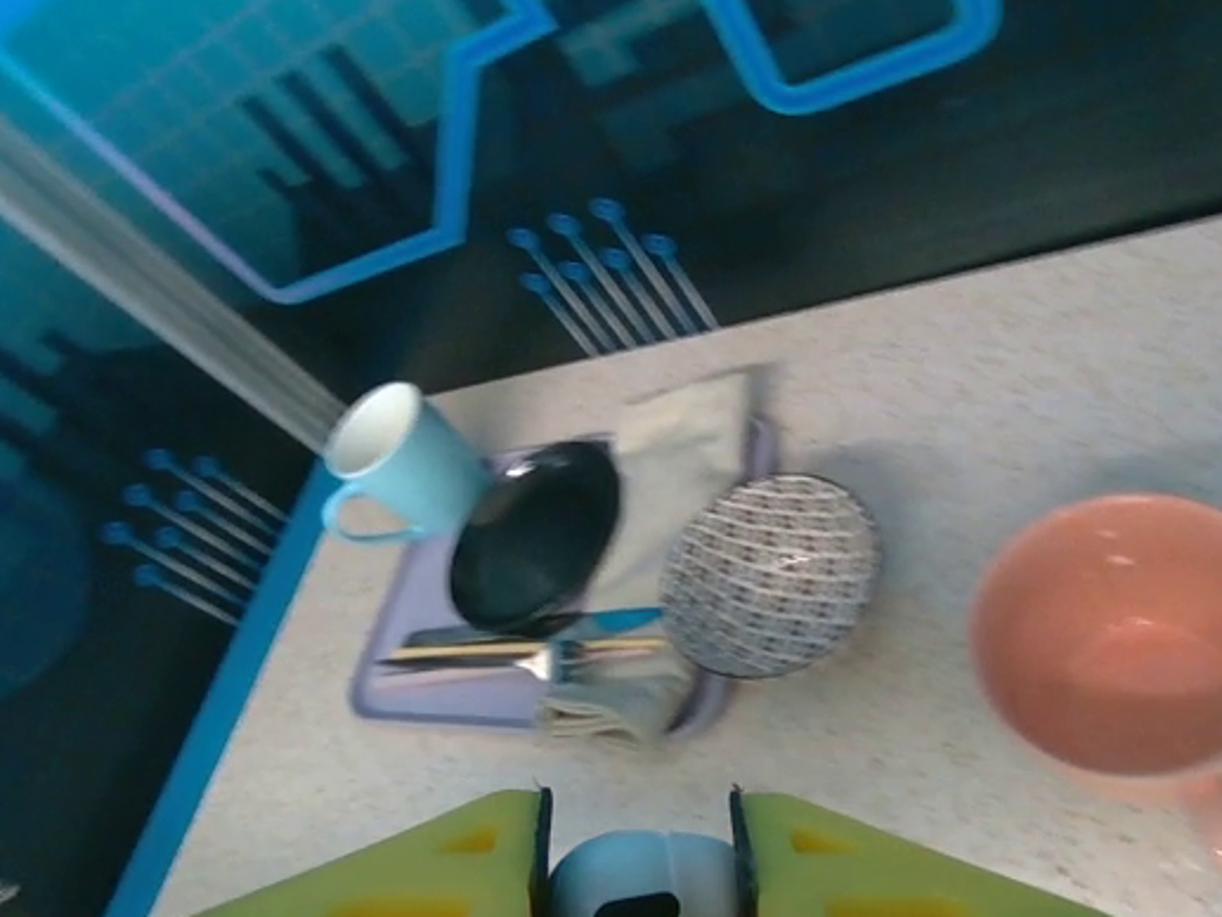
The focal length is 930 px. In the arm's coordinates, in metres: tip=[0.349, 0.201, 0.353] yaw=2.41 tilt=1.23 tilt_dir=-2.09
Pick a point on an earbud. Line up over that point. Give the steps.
Earbud: pixel (644, 901)
Going straight down, the gripper lands at: (643, 842)
Offset right in the image ≈ 0.005 m
Offset up in the image ≈ -0.009 m
Image right, in the arm's axes = (cos(yaw), sin(yaw)) = (cos(2.41), sin(2.41)) = (-0.744, 0.668)
Image up, in the arm's axes = (-sin(yaw), cos(yaw)) = (-0.668, -0.744)
Move = offset right × image right + offset up × image up = 0.005 × (-0.744, 0.668) + (-0.009) × (-0.668, -0.744) = (0.002, 0.010) m
New position = tip + move = (0.349, 0.201) + (0.002, 0.010) = (0.351, 0.211) m
Distance to move = √(0.002² + 0.010²) = 0.010 m
Already lined up (within 0.02 m)? 0.010 < 0.02, so yes
